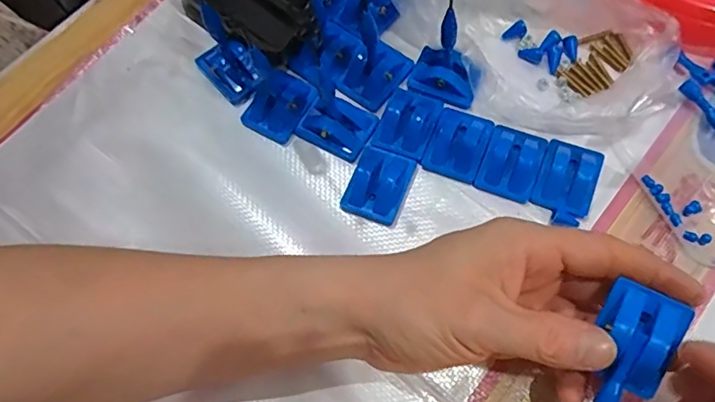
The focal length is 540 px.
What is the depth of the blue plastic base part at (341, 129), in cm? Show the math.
Opposite edges: (307, 112), (367, 142)
True size ≈ 4.2 cm
Apparent size = √((367 − 307)² + (142 − 112)²) = 67 px
Distance from the camera = focal length × true size / apparent size = 540 × 4.2 / 67 = 33.9 cm
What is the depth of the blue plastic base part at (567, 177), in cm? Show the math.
Opposite edges: (576, 146), (553, 220)
True size ≈ 4.6 cm
Apparent size = √((576 − 553)² + (220 − 146)²) = 77 px
Distance from the camera = focal length × true size / apparent size = 540 × 4.6 / 77 = 32.3 cm
